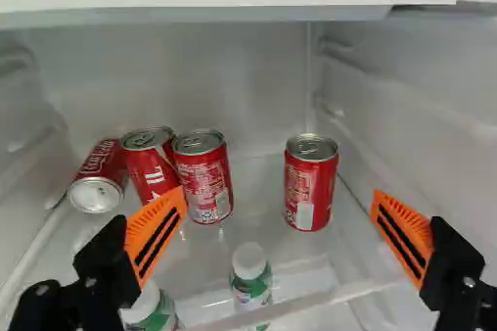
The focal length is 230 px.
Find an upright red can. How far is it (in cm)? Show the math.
Pixel: (312, 183)
Opposite edges: (311, 133), (311, 231)
Size in the image = 231 − 133 = 98 px
Actual size ≈ 11.1 cm
Depth = focal length × actual size / size in the image = 230 × 11.1 / 98 = 26.1 cm
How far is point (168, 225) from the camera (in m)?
0.153
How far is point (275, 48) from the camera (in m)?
0.380
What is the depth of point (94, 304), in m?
0.093
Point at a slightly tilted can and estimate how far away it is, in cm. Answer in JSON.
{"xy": [151, 165], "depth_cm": 25.1}
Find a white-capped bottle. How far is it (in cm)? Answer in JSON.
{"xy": [251, 281], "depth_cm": 27.4}
